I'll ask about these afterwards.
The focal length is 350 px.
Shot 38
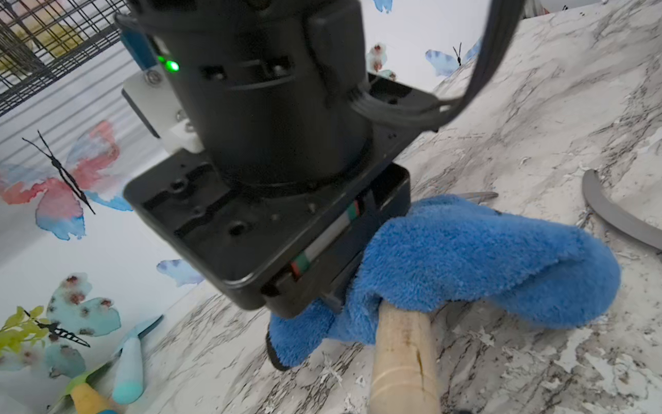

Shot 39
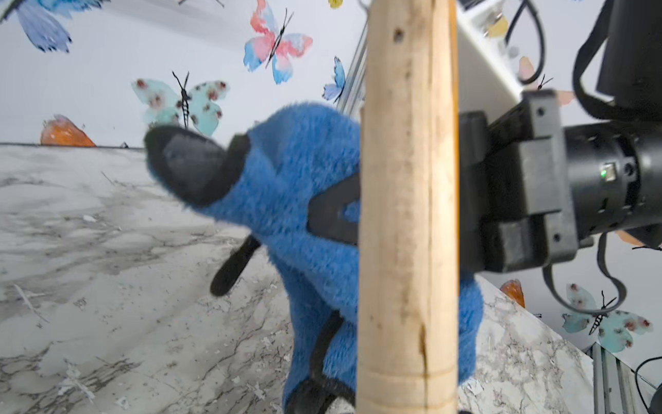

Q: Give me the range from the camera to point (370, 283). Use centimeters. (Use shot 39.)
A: 7.2 cm
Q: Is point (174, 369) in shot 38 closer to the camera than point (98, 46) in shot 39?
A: yes
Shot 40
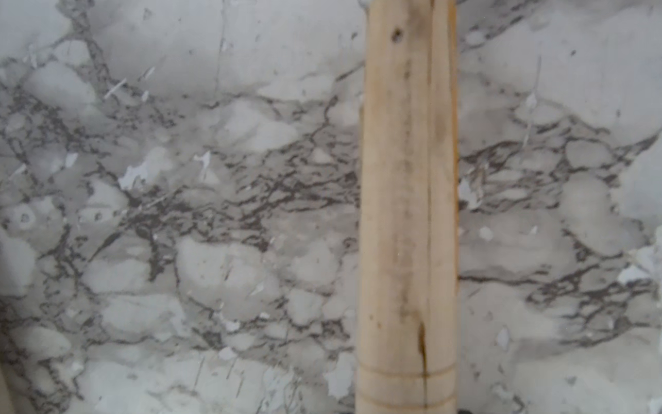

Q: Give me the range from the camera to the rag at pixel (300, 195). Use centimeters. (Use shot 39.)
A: 14.3 cm
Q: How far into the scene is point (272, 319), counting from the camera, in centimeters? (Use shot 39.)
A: 37.2 cm
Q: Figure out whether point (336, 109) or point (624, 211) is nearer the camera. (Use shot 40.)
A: point (624, 211)
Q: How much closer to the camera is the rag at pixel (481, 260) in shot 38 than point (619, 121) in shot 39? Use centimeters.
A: 2.1 cm
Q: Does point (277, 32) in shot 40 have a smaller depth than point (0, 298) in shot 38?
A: yes
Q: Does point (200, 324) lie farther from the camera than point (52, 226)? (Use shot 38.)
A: no
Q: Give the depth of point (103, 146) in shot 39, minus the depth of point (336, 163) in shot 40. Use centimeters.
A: 45.5 cm
